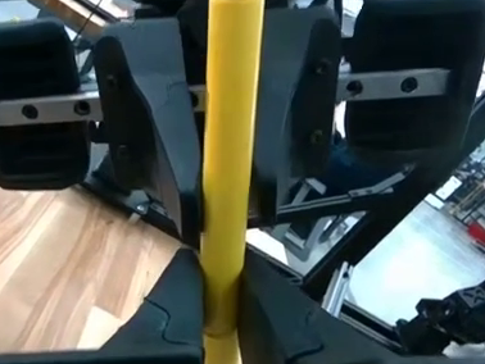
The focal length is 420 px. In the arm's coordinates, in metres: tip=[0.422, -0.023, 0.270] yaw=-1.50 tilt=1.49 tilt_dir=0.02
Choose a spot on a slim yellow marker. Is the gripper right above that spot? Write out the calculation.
Slim yellow marker: pixel (234, 160)
Going straight down, the gripper lands: below the picture
Gap right in the picture ≈ -0.021 m
Gap up in the picture ≈ -0.013 m, ignoring height (the point only appears above the landing spot because of the viewpoint)
Picture right, in the arm's axes = (cos(yaw), sin(yaw)) = (cos(-1.50), sin(-1.50)) = (0.071, -0.997)
Picture up, in the arm's axes = (-sin(yaw), cos(yaw)) = (0.997, 0.071)
Move = gap right · picture right + gap up · picture up = -0.021 · (0.071, -0.997) + (-0.013) · (0.997, 0.071) = (-0.014, 0.020) m
New position = tip + move = (0.422, -0.023) + (-0.014, 0.020) = (0.408, -0.003) m
Length of the move = √((-0.014)² + 0.020²) = 0.024 m
Lined up (within 0.02 m)? 0.024 ≥ 0.02, so no
